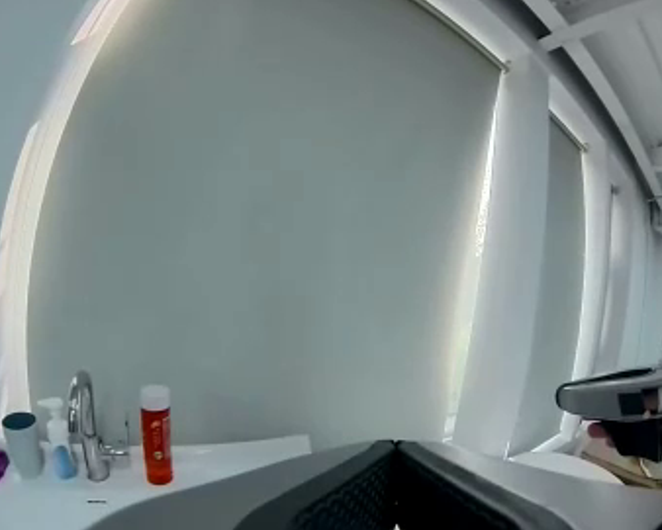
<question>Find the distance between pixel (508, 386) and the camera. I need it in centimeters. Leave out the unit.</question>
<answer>104</answer>
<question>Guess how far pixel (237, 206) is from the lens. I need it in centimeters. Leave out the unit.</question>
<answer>82</answer>
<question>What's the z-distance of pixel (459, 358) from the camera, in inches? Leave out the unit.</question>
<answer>45</answer>
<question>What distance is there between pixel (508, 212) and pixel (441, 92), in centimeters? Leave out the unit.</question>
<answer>58</answer>
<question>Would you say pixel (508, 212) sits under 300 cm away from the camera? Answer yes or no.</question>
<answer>yes</answer>
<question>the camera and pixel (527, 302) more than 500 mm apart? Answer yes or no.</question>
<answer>yes</answer>
